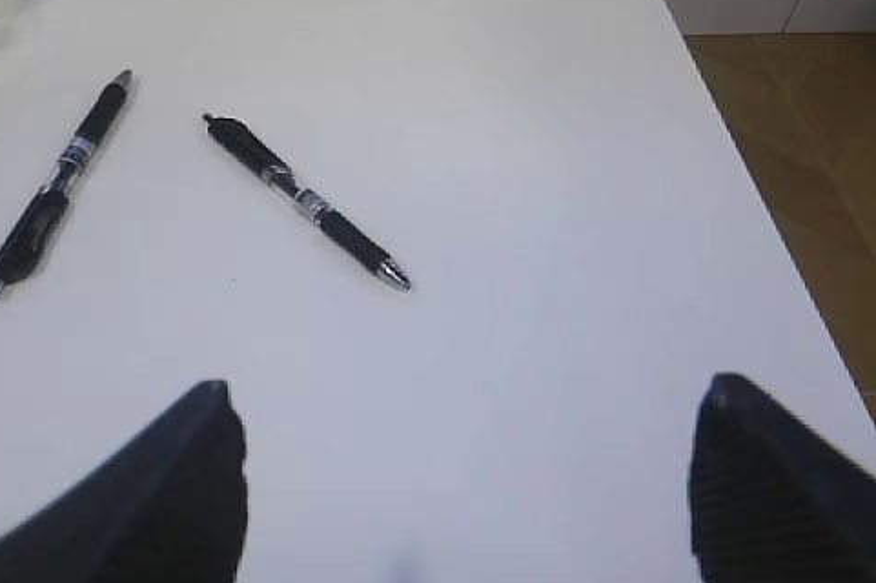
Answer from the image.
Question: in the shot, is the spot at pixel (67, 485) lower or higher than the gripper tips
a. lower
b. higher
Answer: a

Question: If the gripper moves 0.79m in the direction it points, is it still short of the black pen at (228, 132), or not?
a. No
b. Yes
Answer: a

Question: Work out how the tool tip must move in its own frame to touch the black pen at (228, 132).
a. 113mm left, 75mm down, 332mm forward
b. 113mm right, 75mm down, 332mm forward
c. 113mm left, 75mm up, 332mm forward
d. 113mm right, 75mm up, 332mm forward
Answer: a

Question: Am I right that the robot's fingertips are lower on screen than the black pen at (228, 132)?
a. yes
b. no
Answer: a

